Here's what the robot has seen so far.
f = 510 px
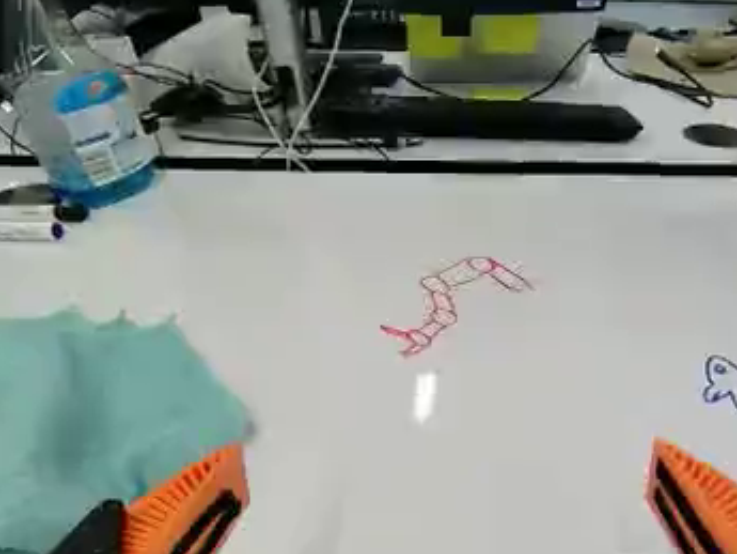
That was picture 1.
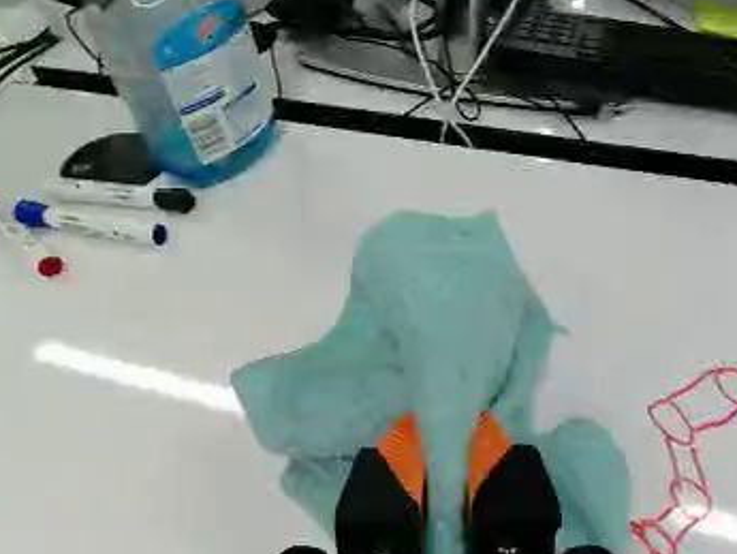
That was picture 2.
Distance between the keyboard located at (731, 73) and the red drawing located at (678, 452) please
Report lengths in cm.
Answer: 38.0
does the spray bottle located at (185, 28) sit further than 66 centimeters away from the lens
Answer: No.
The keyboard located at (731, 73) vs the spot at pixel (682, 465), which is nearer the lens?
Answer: spot at pixel (682, 465)
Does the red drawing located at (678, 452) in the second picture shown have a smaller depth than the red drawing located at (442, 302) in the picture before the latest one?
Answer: Yes.
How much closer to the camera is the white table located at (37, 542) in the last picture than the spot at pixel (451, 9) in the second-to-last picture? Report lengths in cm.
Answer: 43.1
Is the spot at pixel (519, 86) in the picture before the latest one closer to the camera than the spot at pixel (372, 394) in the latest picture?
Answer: No.
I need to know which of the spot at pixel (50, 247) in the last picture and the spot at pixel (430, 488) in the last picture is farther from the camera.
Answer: spot at pixel (50, 247) in the last picture
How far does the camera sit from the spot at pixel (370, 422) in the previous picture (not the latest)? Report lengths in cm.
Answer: 31.4
